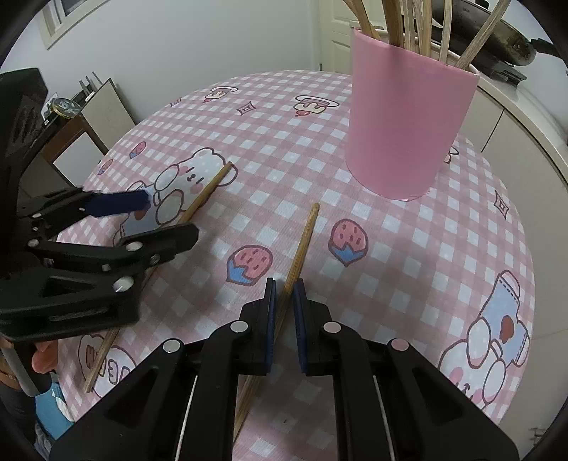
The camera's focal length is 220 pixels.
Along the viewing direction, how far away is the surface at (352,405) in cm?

4.2 centimetres

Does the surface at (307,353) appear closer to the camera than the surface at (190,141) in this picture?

yes

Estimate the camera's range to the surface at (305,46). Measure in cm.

115.0 centimetres

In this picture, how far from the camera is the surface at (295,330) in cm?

11.5 centimetres

